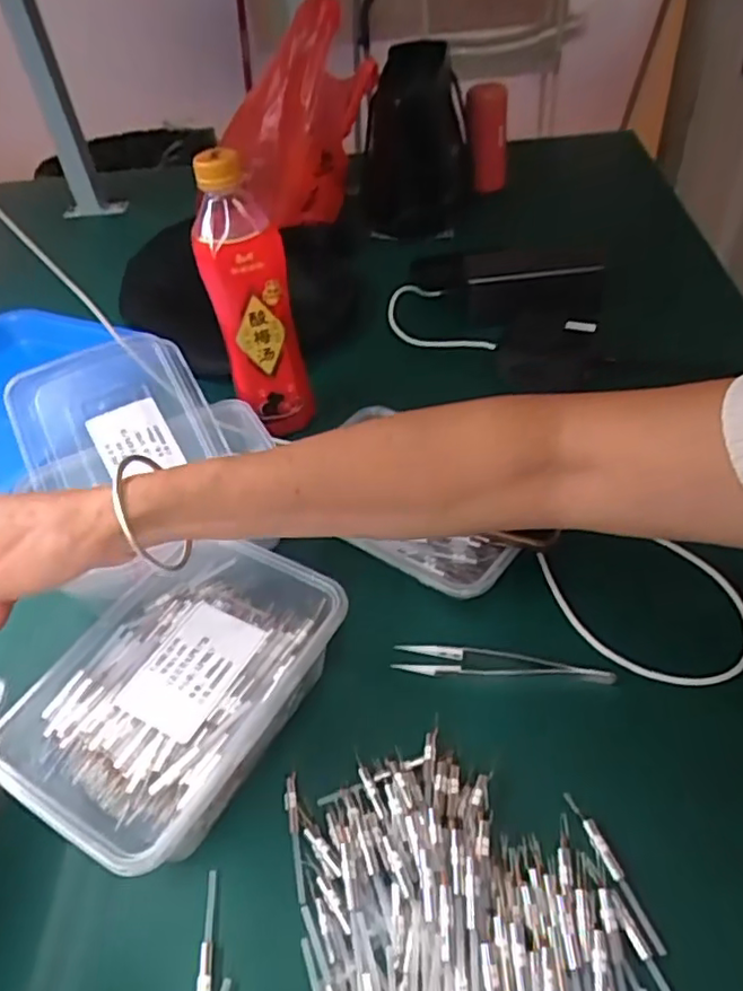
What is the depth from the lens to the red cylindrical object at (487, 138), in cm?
85.0
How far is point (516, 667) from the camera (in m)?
0.399
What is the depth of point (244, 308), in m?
0.486
